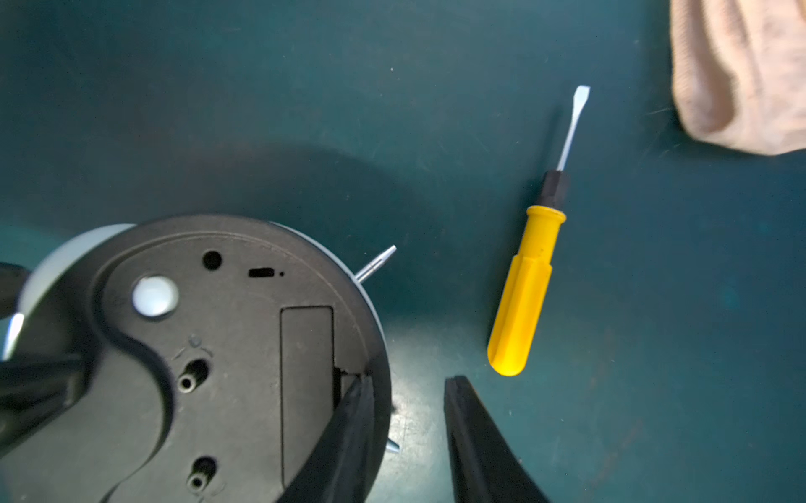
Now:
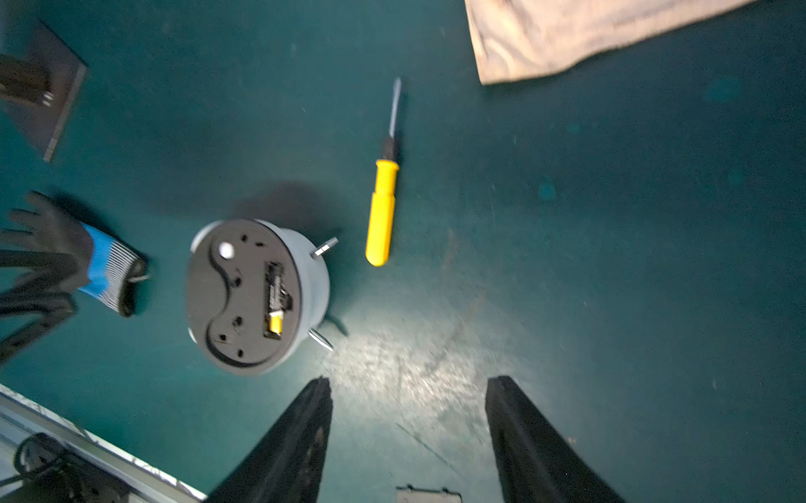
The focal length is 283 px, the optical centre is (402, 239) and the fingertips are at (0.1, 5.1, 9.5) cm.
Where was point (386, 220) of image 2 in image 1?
[535, 304]
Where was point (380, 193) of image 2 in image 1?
[535, 256]
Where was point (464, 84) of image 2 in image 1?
[654, 126]
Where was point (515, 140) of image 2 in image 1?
[700, 224]
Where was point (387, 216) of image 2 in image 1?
[538, 296]
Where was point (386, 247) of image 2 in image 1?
[527, 348]
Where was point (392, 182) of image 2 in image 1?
[553, 244]
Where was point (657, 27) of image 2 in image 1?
out of view
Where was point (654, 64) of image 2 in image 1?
out of view
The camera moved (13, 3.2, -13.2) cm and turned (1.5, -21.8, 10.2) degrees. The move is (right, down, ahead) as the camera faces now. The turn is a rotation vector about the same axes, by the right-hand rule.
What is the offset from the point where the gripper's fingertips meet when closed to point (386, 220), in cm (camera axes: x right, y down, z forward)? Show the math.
In image 1: (535, 304)
Lens distortion: small
With the camera's turn undone = (535, 304) rotated by (-1.5, 21.8, -10.2) degrees = (722, 290)
Disparity in x = 722 - 386 = 336 px
Pixels from centre = 722 - 402 = 320 px
Depth = (focal length · move right - pixels from centre · move ahead) / disparity = (283 · 13 - 320 · (-13.2)) / 336 = (3679 - (-4224)) / 336 = 7903 / 336 = 23.5 cm
Right of the camera ≈ -1.4 cm
Down from the camera ≈ -1.4 cm
From the fingertips = (right, down, depth) - fingertips = (-1.4, -1.4, 23.5) - (0.1, 5.1, 9.5) = (-1.5, -6.5, 14.0) cm
If I closed now, would that point be between the fingertips? no
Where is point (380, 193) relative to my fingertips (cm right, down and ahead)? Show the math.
In image 1: (535, 256)
Lens distortion: small
With the camera's turn undone = (535, 256) rotated by (-1.5, 21.8, -10.2) degrees = (707, 227)
Disparity in x = 707 - 380 = 327 px
Pixels from centre = 707 - 402 = 305 px
Depth = (focal length · move right - pixels from centre · move ahead) / disparity = (283 · 13 - 305 · (-13.2)) / 327 = (3679 - (-4026)) / 327 = 7705 / 327 = 23.6 cm
Right of the camera ≈ -1.9 cm
Down from the camera ≈ -3.6 cm
From the fingertips = (right, down, depth) - fingertips = (-1.9, -3.6, 23.6) - (0.1, 5.1, 9.5) = (-2.0, -8.7, 14.1) cm
If I closed now, would that point be between the fingertips? no
